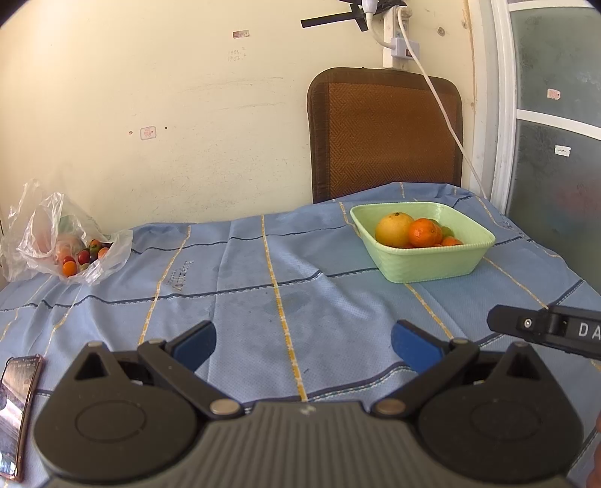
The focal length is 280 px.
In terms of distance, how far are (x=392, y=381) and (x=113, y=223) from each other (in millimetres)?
605

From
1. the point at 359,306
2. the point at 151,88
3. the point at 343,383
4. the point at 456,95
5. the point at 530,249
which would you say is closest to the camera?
the point at 343,383

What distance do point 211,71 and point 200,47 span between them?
59 millimetres

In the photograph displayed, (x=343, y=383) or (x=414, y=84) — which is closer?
(x=343, y=383)

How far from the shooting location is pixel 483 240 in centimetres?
32.3

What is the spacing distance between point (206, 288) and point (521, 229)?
2.185 ft

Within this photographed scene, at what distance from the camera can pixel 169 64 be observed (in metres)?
0.388

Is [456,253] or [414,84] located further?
[414,84]

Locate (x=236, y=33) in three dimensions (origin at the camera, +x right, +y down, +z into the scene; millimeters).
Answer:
(-133, -424, 390)

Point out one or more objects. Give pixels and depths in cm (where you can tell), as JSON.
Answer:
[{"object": "pale green ribbed plastic basket", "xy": [432, 262], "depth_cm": 29.9}, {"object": "large yellow-orange citrus", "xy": [394, 229], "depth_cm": 35.5}, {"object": "crumpled clear plastic bag", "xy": [56, 240]}, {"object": "blue striped tablecloth", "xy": [263, 300], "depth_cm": 31.0}]

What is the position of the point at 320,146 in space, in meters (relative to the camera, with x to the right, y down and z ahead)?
(0.026, -0.216, 0.514)

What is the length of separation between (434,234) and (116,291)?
0.437 metres

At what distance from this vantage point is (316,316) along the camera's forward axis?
28.1 cm

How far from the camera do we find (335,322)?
10.64 inches

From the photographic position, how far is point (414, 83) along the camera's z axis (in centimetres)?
47.4

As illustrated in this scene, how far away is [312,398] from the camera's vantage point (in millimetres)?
196

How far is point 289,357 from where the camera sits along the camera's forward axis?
233 millimetres

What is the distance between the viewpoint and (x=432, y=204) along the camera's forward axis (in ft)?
1.427
